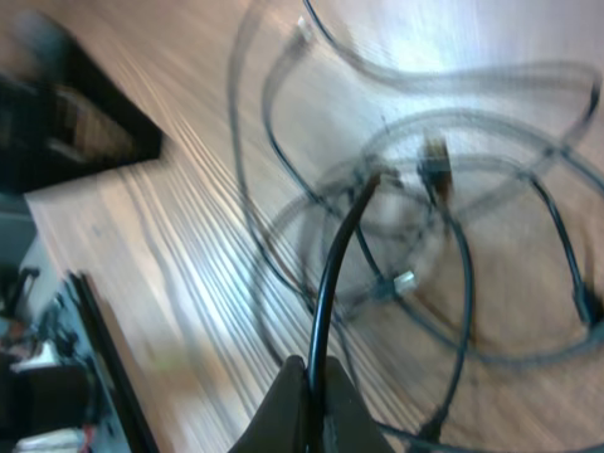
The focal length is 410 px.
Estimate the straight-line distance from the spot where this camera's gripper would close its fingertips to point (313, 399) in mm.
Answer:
18

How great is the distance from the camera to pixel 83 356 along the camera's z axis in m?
0.419

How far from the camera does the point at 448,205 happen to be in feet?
0.816

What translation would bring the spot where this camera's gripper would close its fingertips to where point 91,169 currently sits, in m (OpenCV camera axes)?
(-0.091, -0.059, 0.078)

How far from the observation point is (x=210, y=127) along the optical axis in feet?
1.311

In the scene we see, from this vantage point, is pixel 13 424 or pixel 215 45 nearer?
pixel 13 424

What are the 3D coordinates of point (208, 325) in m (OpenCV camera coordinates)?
(-0.081, 0.086, 0.358)

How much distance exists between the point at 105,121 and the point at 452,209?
19.3 centimetres

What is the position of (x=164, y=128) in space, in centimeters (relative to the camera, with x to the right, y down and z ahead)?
(-15.0, -10.6, 44.8)

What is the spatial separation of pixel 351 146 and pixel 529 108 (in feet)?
0.383

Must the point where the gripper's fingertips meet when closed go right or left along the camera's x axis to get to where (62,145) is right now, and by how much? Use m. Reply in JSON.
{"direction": "left", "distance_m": 0.095}

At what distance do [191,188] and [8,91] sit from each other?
0.254 m

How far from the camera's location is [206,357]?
0.353m

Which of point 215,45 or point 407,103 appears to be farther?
point 215,45

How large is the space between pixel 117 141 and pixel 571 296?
23.3 cm

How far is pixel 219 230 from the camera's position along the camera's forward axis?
368mm

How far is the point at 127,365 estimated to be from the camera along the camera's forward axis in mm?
421

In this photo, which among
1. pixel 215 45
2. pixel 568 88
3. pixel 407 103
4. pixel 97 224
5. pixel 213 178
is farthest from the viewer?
pixel 97 224

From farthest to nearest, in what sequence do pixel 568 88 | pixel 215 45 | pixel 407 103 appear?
pixel 215 45, pixel 407 103, pixel 568 88

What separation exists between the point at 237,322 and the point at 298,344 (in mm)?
65

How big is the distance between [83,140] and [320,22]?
241 millimetres

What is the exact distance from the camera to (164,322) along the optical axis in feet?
1.299

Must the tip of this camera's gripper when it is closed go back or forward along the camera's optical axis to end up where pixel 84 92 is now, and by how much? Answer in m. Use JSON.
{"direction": "forward", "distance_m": 0.070}

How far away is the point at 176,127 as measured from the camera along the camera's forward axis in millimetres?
434

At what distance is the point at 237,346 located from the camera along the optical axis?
1.095ft

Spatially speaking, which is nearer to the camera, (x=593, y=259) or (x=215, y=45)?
(x=593, y=259)

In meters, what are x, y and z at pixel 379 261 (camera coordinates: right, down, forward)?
(0.052, 0.023, 0.270)
